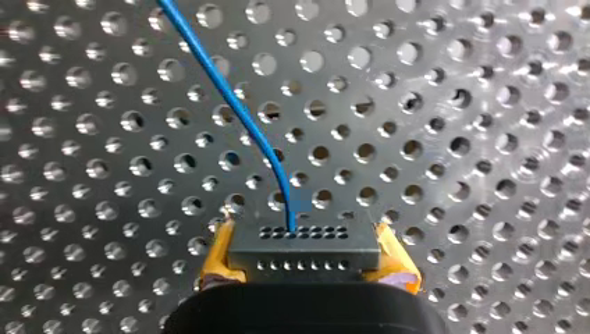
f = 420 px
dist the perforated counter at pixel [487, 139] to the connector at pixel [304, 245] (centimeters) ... 10.8
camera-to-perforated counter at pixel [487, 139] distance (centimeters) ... 18.1
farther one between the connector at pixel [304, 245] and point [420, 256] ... point [420, 256]
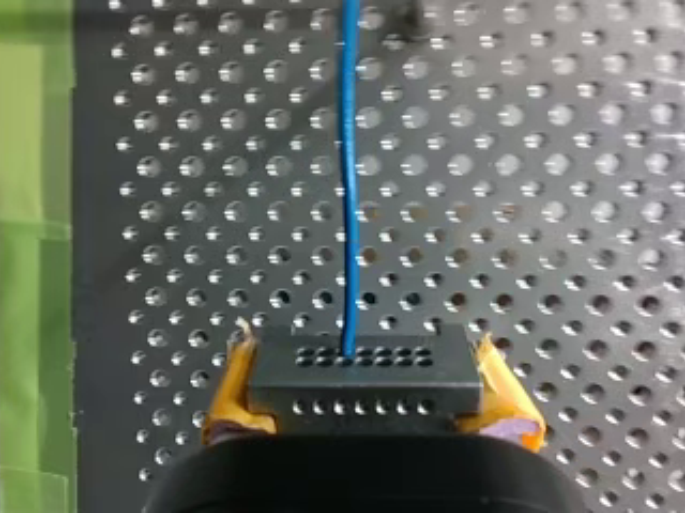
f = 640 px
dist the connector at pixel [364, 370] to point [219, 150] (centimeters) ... 19.4
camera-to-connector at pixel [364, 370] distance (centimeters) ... 11.9
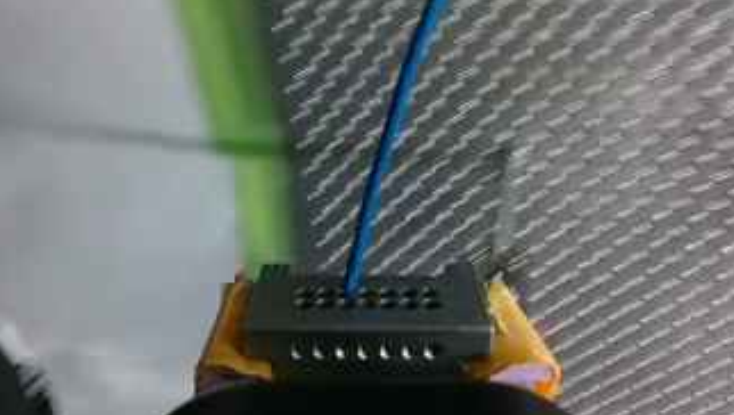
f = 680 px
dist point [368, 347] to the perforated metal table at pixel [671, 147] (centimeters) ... 33.1
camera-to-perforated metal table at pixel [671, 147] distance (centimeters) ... 39.5
